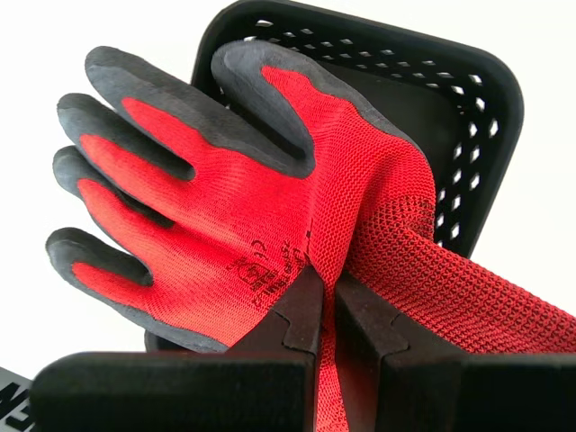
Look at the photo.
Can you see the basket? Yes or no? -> Yes.
